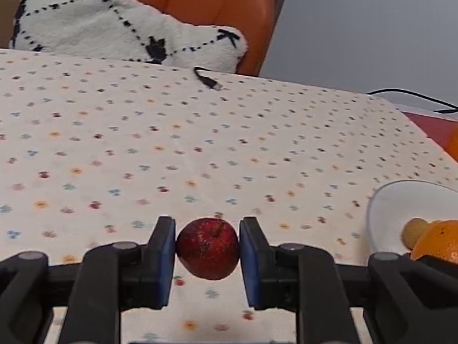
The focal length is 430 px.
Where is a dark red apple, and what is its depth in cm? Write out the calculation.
Location: (206, 244)
Edge pixels: (207, 217), (207, 279)
Apparent span = 279 - 217 = 62 px
Real span ~ 2.1 cm
Distance from the camera = focal length * real span / apparent span = 430 * 2.1 / 62 = 14.6 cm
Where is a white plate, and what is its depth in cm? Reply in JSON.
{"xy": [398, 202], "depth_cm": 34.3}
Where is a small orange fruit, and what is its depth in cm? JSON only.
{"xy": [453, 241], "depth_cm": 17.0}
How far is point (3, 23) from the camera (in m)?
1.437
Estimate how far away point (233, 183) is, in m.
0.358
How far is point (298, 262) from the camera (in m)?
0.102
